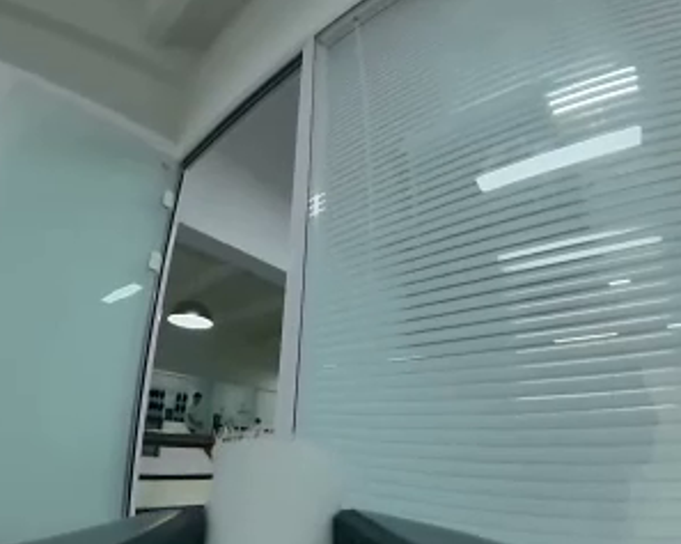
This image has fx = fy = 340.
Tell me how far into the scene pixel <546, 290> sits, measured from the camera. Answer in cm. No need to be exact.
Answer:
It's 46 centimetres away.
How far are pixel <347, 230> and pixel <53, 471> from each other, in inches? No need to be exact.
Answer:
About 49 inches.
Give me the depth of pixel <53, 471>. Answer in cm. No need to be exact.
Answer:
About 79 centimetres from the camera.
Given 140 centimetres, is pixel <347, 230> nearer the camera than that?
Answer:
yes
